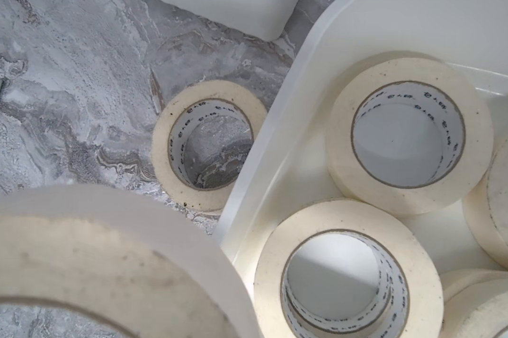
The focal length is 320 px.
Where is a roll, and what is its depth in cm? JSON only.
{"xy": [409, 131], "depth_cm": 28.6}
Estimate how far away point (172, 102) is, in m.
0.32
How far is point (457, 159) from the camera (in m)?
0.24
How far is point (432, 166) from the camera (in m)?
0.28
